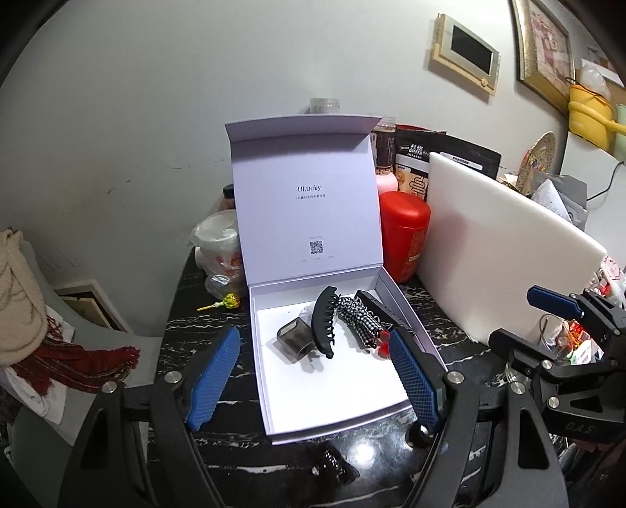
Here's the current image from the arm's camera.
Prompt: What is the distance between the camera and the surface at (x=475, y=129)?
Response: About 477 millimeters from the camera.

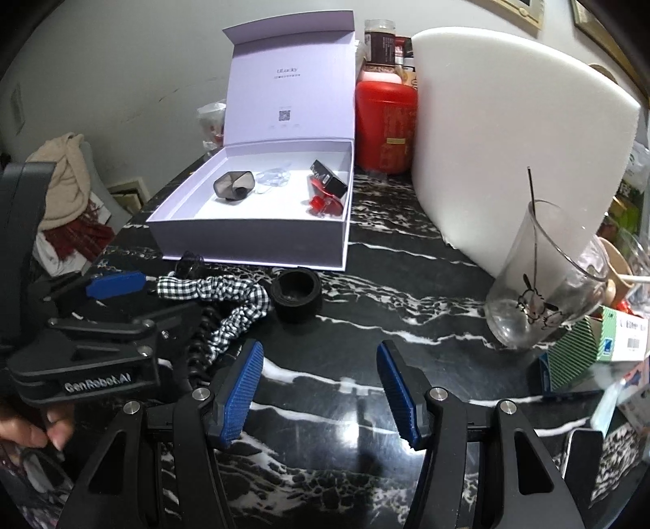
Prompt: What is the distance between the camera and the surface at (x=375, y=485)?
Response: About 119 millimeters from the camera.

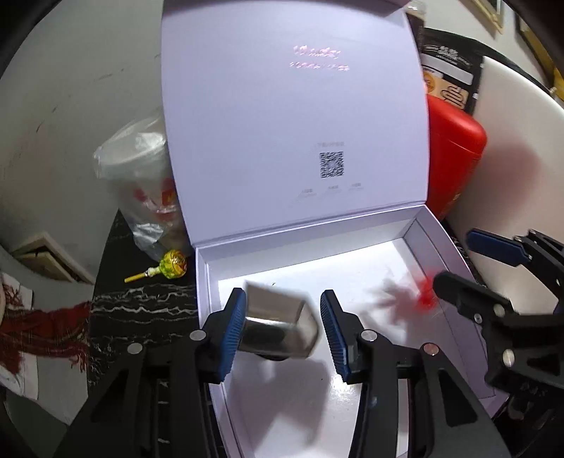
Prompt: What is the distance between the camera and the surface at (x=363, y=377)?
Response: About 64 millimeters from the camera.

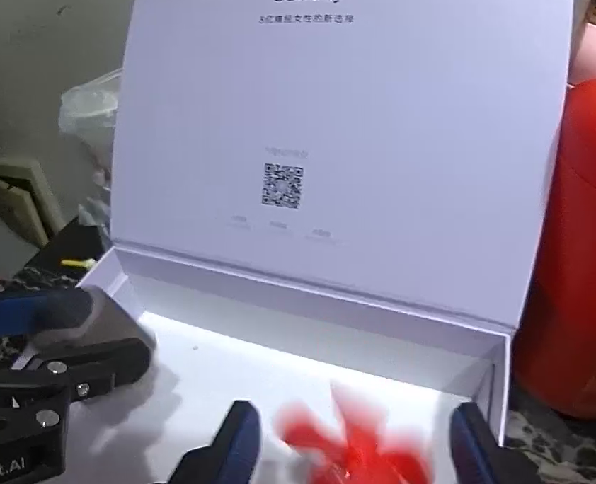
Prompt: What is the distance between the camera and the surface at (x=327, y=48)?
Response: About 176 millimeters from the camera.

